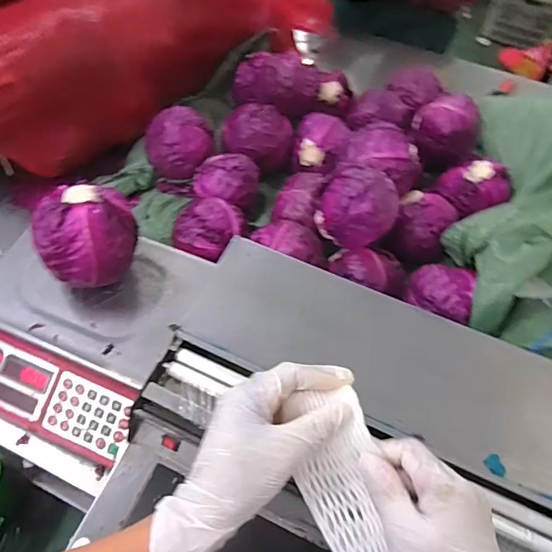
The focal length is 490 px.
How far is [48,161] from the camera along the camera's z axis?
834 mm

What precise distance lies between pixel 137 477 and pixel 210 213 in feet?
1.28

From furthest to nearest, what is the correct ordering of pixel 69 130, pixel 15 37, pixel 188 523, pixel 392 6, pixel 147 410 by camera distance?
pixel 392 6 → pixel 69 130 → pixel 15 37 → pixel 147 410 → pixel 188 523

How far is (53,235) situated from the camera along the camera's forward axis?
544 millimetres

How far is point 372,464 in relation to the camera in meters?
0.32

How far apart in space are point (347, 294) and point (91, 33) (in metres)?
0.57

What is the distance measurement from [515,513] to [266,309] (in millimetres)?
343

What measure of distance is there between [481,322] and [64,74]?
2.367ft

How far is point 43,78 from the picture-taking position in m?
0.75

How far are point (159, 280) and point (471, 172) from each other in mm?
548

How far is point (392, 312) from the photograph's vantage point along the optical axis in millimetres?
625

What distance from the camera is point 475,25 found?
8.327ft

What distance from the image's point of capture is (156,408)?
0.49 m

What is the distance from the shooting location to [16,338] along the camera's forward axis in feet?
1.94

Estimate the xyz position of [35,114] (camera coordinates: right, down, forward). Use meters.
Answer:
(-0.392, -0.254, 0.770)

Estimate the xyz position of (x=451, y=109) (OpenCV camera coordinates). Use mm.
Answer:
(267, -255, 841)

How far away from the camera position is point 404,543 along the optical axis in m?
0.30

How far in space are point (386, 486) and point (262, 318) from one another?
336 mm

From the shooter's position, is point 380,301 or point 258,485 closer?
point 258,485

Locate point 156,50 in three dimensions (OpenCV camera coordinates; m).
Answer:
(-0.214, -0.379, 0.860)

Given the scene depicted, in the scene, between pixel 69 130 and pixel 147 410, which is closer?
pixel 147 410

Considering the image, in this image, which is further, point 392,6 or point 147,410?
point 392,6

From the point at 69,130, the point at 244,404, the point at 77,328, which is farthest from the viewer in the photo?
the point at 69,130
